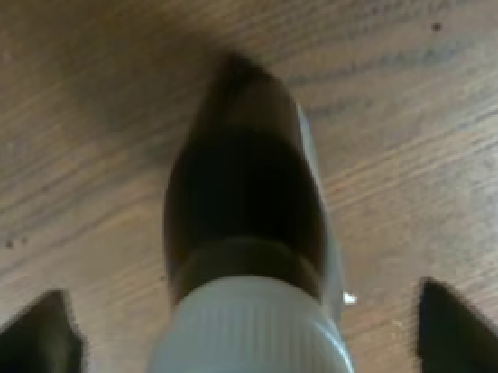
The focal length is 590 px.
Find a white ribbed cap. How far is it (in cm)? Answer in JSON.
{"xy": [251, 368], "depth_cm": 6.9}
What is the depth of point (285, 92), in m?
0.171
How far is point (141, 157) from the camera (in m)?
0.183
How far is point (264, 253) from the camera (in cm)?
9.3
